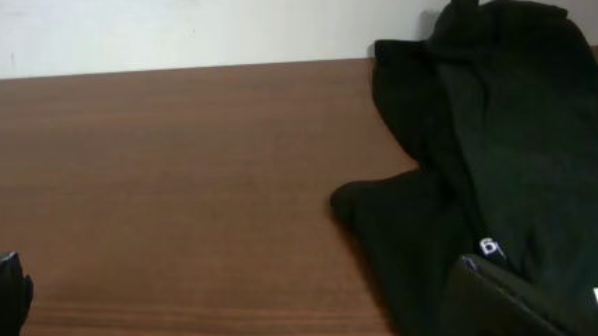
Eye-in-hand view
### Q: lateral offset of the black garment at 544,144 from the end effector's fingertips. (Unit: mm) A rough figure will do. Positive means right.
259

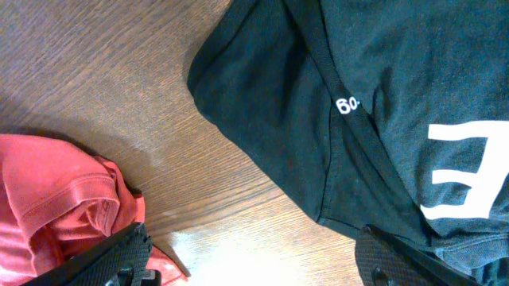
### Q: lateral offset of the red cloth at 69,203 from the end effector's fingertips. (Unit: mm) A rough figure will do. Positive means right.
-166

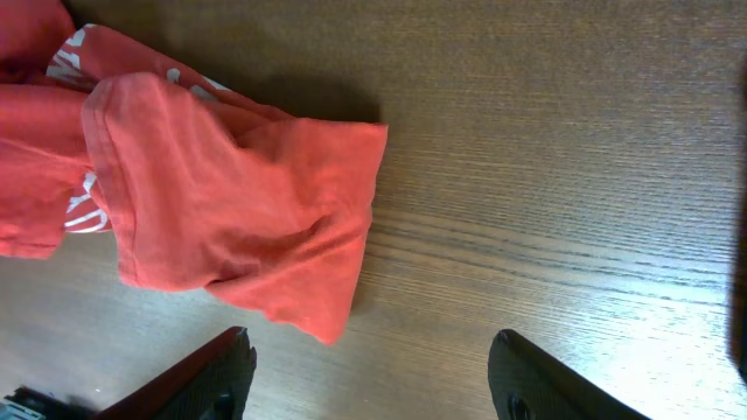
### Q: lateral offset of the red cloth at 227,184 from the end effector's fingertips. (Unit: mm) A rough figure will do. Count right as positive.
-83

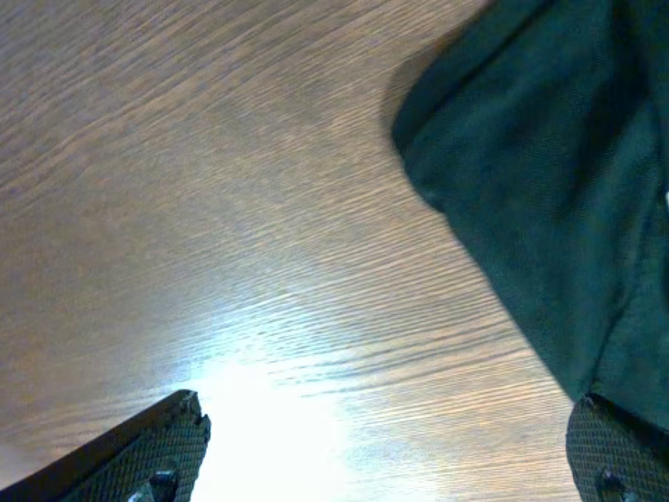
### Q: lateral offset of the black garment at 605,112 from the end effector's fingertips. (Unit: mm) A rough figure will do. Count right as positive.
79

